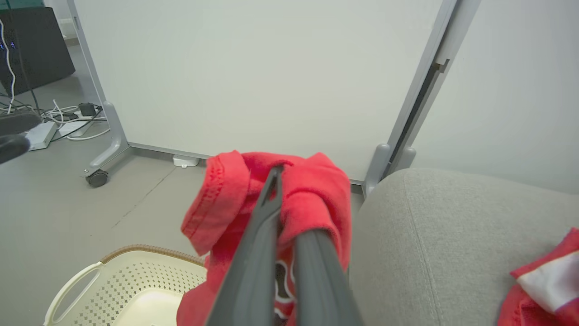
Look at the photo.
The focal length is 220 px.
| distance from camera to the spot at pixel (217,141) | 781 mm |
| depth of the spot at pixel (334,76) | 592 mm |
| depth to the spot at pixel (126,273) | 447 mm |
